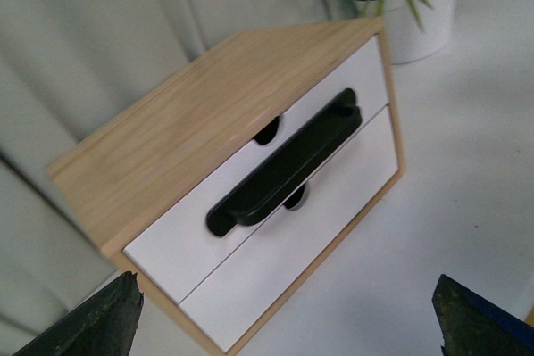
Operator: Give me the fingertip distance to the drawer at x=229, y=301.
A: 262 mm
B: 484 mm
C: 77 mm
D: 142 mm
Robot: A
Operator: Checking alignment with the handle: does the arm go left or right?
A: left
B: right
Robot: B
Operator: How far is it, along the gripper's heading, from the fingertips to the handle?
A: 332 mm
B: 530 mm
C: 208 mm
Robot: C
